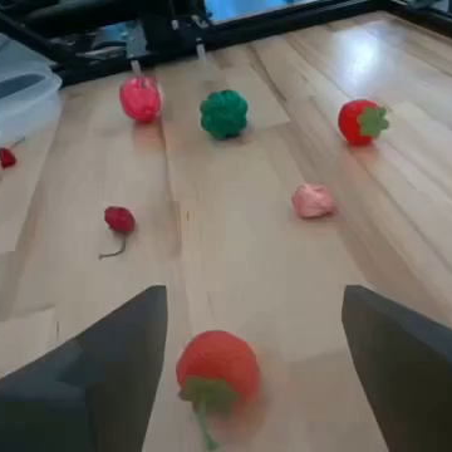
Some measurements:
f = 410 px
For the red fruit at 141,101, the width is 1.8 in.
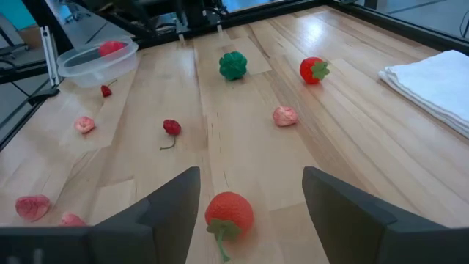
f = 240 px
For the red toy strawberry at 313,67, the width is 1.4 in.
